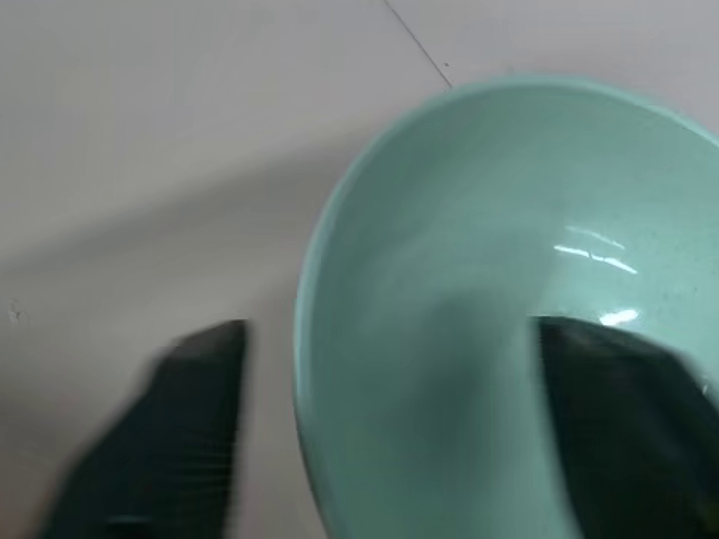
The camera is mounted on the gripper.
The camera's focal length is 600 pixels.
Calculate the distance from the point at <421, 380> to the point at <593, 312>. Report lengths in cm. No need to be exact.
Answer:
5
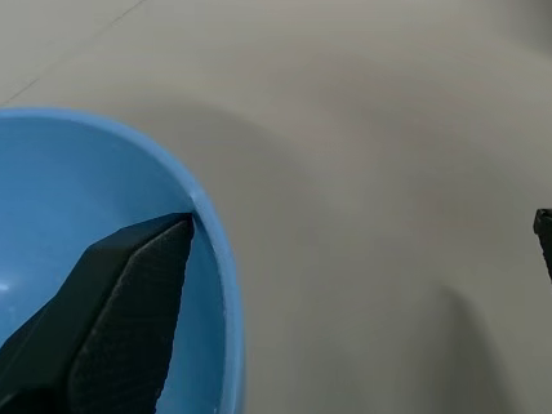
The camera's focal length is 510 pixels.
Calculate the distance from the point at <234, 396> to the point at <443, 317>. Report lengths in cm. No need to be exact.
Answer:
6
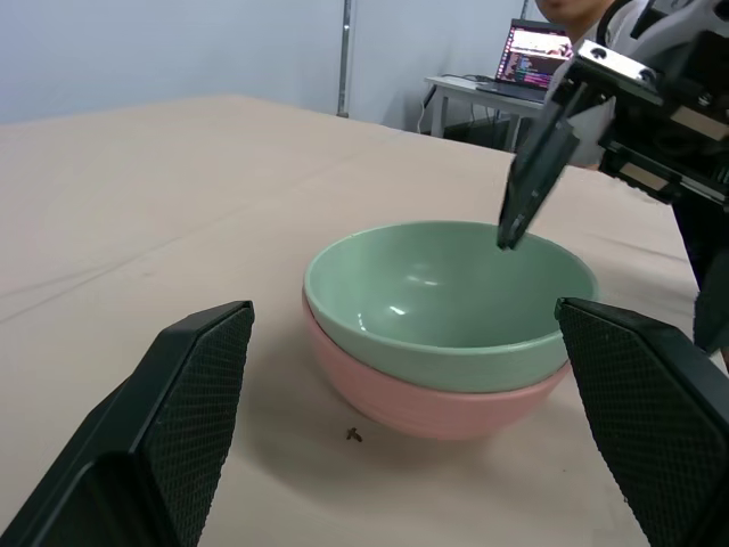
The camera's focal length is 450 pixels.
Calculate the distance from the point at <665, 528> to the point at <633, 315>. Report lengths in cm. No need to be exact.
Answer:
3
